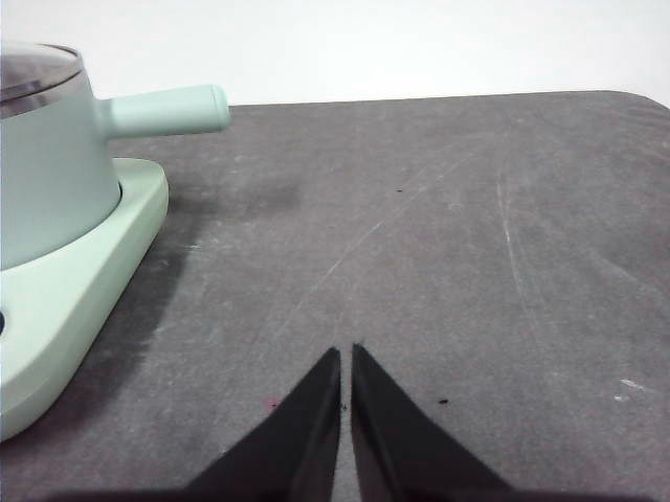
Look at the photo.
### Which is nearer to the camera, would you say: pixel (247, 146) or pixel (70, 454)?
1) pixel (247, 146) 2) pixel (70, 454)
2

### Which is nearer to the camera, would you say: the small steamer seen at (48, 178) or pixel (504, 159)?
1) pixel (504, 159) 2) the small steamer seen at (48, 178)
2

### Which is nearer to the camera, would you say: pixel (339, 476) or pixel (519, 63)?
1) pixel (519, 63) 2) pixel (339, 476)
2

### Which is nearer to the camera, would you say: pixel (430, 119) or pixel (96, 432)?
1) pixel (430, 119) 2) pixel (96, 432)
2

